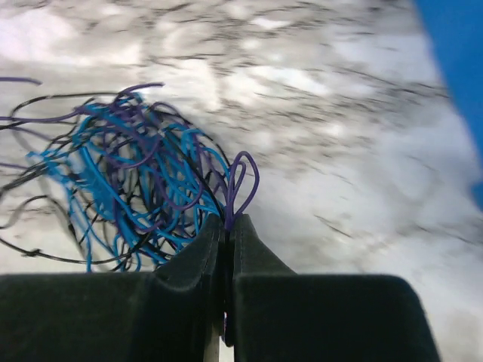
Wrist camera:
Operator: How far are you from the blue bin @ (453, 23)? Measure from the fingertips. Measure in centimeters. Round it.
Robot: approx. 15 cm
